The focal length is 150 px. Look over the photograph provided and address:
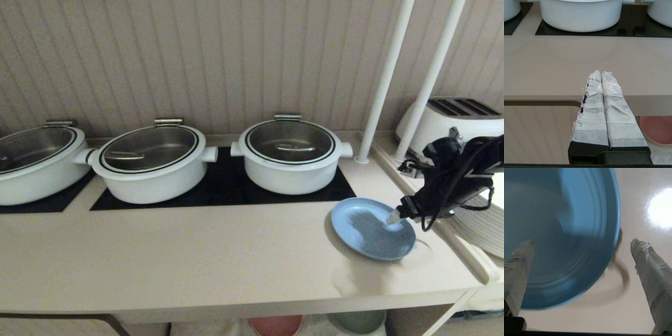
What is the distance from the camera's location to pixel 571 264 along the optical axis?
0.165m

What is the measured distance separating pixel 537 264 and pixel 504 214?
7.0cm

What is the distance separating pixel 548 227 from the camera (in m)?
0.168

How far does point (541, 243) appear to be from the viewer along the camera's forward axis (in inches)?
6.81

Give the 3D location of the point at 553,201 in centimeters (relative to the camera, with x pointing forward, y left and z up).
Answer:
(15.6, 3.7, 5.4)

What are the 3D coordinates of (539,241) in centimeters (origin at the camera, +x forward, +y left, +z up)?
(17.3, 5.8, 1.3)

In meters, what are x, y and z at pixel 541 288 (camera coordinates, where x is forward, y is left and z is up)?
(0.169, 0.054, -0.043)

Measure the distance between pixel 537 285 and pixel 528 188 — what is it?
109mm

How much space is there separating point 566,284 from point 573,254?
0.034 meters

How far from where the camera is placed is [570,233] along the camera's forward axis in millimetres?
166

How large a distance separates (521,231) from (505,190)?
48mm

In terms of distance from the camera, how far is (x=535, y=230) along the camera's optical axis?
0.170m

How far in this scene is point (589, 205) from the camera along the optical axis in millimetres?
152

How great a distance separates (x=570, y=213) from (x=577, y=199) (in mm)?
17

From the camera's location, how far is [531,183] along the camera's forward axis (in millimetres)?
153

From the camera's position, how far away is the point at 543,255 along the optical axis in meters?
0.175

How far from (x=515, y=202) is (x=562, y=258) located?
8.3 cm

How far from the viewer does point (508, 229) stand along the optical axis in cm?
17.1
